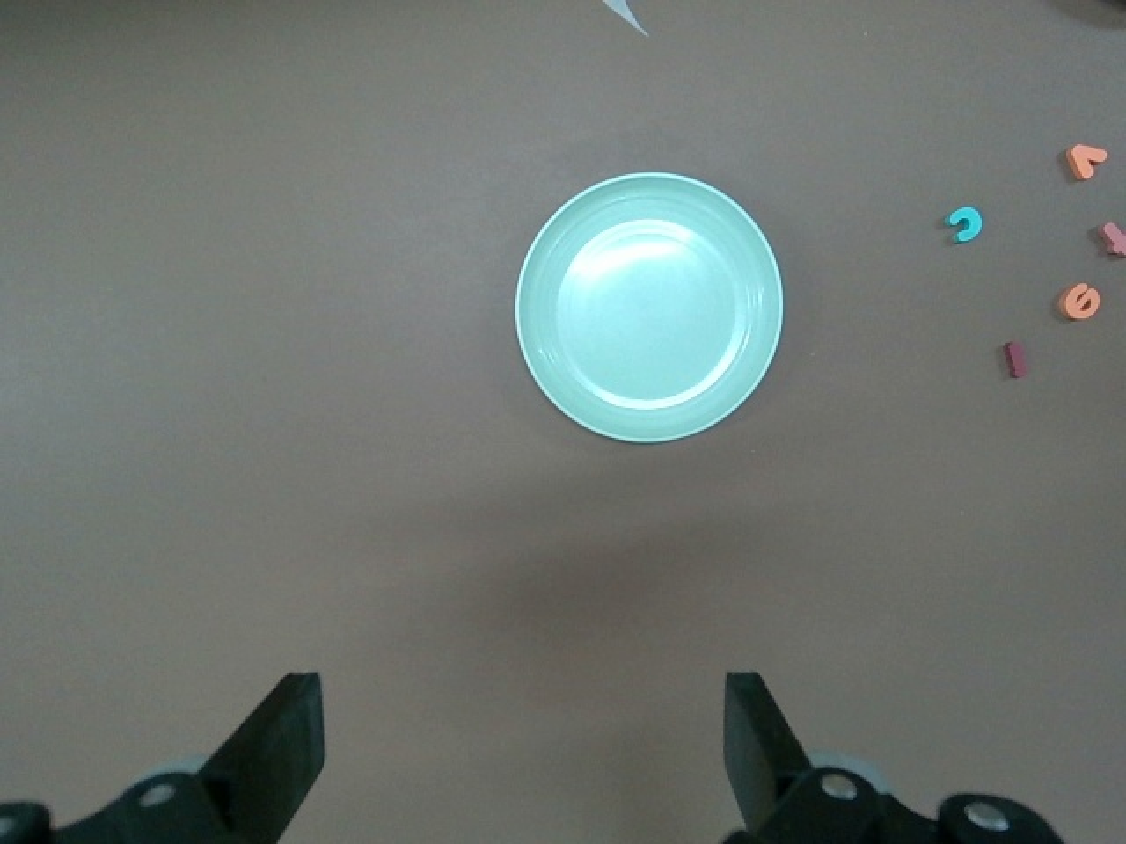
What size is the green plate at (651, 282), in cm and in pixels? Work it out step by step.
Real span ~ 19.8 cm
Edges: (649, 173), (649, 442)
Span in the image = 442 - 173 = 269 px
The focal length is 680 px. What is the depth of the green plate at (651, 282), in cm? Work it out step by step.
Depth = focal length * real span / span in the image = 680 * 19.8 / 269 = 50.1 cm
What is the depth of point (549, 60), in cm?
50.3
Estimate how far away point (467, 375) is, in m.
0.54
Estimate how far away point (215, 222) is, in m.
0.53
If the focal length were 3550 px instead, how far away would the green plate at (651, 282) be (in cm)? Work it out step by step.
Depth = focal length * real span / span in the image = 3550 * 19.8 / 269 = 261.3 cm
